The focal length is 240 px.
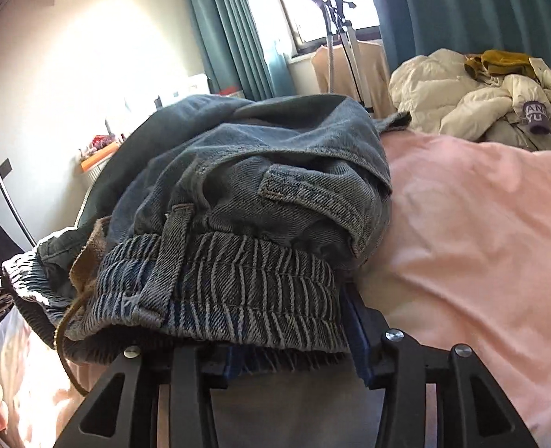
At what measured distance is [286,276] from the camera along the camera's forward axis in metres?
0.090

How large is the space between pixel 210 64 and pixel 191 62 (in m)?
0.151

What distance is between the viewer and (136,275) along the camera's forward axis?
0.081m

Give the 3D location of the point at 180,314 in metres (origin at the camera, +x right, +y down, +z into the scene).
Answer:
(-0.033, 0.031, 0.075)

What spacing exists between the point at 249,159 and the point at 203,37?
1.997 metres

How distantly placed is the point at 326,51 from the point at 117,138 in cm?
119.7

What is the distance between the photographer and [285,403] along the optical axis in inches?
3.49

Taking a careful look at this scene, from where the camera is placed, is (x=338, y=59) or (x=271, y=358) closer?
(x=271, y=358)

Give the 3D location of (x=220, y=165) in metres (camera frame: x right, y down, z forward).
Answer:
(-0.023, -0.024, 0.097)

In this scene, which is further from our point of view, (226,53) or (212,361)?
(226,53)

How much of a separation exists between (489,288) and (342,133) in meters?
0.125

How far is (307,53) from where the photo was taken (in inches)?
48.91

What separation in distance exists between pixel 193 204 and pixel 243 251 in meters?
0.029

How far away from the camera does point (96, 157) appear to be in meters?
0.946

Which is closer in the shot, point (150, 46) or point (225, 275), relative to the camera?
point (225, 275)

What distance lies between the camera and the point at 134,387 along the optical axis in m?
0.051

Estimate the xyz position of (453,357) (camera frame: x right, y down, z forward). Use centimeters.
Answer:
(5.9, 4.6, 5.6)

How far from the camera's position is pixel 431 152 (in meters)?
0.199

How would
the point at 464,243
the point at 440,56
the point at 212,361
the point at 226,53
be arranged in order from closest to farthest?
the point at 212,361
the point at 464,243
the point at 440,56
the point at 226,53

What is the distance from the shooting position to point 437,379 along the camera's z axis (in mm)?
55

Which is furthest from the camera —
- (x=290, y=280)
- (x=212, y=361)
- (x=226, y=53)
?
(x=226, y=53)

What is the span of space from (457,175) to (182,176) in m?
0.204

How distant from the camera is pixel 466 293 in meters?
0.097
